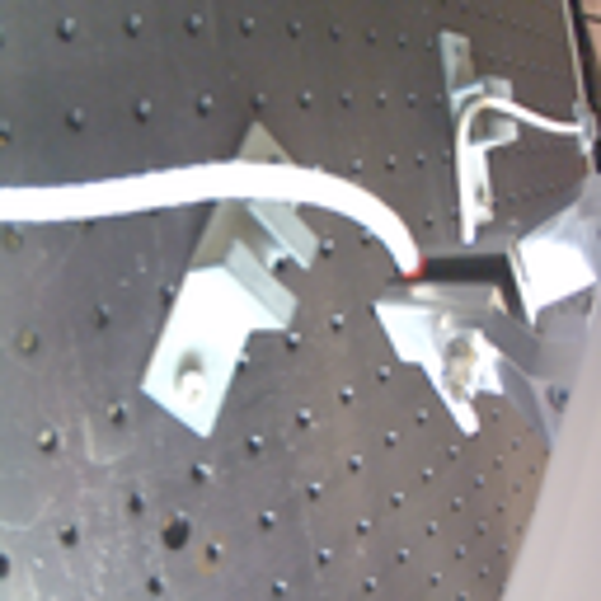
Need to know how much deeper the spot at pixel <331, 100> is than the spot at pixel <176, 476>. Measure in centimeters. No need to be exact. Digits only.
5

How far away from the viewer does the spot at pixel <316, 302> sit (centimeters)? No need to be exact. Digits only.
22

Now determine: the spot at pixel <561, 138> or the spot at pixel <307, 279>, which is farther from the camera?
spot at pixel <561, 138>

